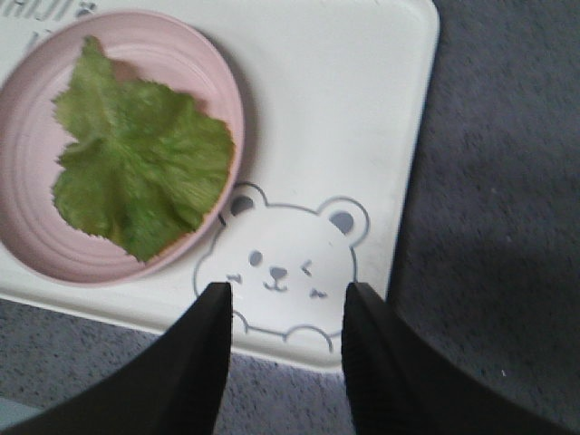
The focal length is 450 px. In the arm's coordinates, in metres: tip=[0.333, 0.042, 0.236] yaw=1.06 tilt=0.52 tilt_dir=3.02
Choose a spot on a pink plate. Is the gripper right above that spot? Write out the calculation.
Pink plate: at (151, 45)
Where the gripper would land: (340, 279)
Offset right in the image ≈ -0.144 m
Offset up in the image ≈ 0.171 m
Image right, in the arm's axes = (cos(yaw), sin(yaw)) = (cos(1.06), sin(1.06)) = (0.489, 0.872)
Image up, in the arm's axes = (-sin(yaw), cos(yaw)) = (-0.872, 0.489)
Move = offset right * image right + offset up * image up = -0.144 * (0.489, 0.872) + 0.171 * (-0.872, 0.489) = (-0.220, -0.042) m
New position = tip + move = (0.333, 0.042) + (-0.220, -0.042) = (0.113, 0.000) m
Distance to move = sqrt((-0.220)^2 + (-0.042)^2) = 0.224 m
Lined up (within 0.02 m)? 0.224 >= 0.02, so no
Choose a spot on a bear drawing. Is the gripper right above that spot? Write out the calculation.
Bear drawing: at (286, 258)
Where the gripper would land: (340, 279)
Offset right in the image ≈ -0.035 m
Offset up in the image ≈ 0.013 m
Image right, in the arm's axes = (cos(yaw), sin(yaw)) = (cos(1.06), sin(1.06)) = (0.489, 0.872)
Image up, in the arm's axes = (-sin(yaw), cos(yaw)) = (-0.872, 0.489)
Move = offset right * image right + offset up * image up = -0.035 * (0.489, 0.872) + 0.013 * (-0.872, 0.489) = (-0.028, -0.024) m
New position = tip + move = (0.333, 0.042) + (-0.028, -0.024) = (0.305, 0.018) m
Distance to move = sqrt((-0.028)^2 + (-0.024)^2) = 0.037 m
Lined up (within 0.02 m)? 0.037 >= 0.02, so no
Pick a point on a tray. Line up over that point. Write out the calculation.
Tray: at (331, 74)
Where the gripper would land: (340, 279)
Offset right in the image ≈ -0.007 m
Offset up in the image ≈ 0.139 m
Image right, in the arm's axes = (cos(yaw), sin(yaw)) = (cos(1.06), sin(1.06)) = (0.489, 0.872)
Image up, in the arm's axes = (-sin(yaw), cos(yaw)) = (-0.872, 0.489)
Move = offset right * image right + offset up * image up = -0.007 * (0.489, 0.872) + 0.139 * (-0.872, 0.489) = (-0.125, 0.062) m
New position = tip + move = (0.333, 0.042) + (-0.125, 0.062) = (0.208, 0.104) m
Distance to move = sqrt((-0.125)^2 + 0.062^2) = 0.140 m
Lined up already (within 0.02 m)? 0.140 >= 0.02, so no
